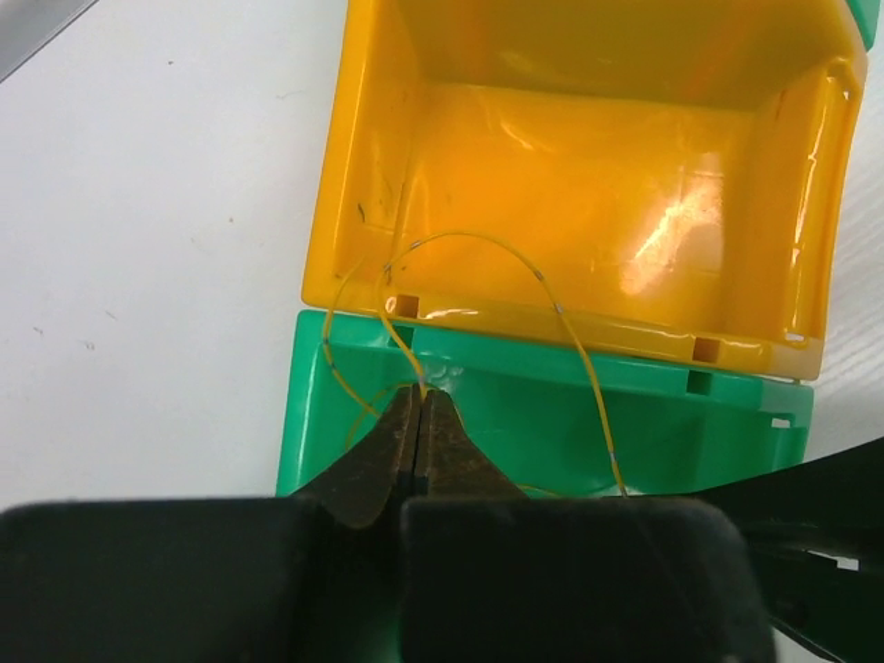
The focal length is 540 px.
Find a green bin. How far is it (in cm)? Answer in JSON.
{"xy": [608, 415], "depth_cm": 23.2}
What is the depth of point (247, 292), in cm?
25.4
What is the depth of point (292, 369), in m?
0.17
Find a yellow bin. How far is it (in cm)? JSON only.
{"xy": [580, 194], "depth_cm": 23.2}
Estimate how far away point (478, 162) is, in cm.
23.8
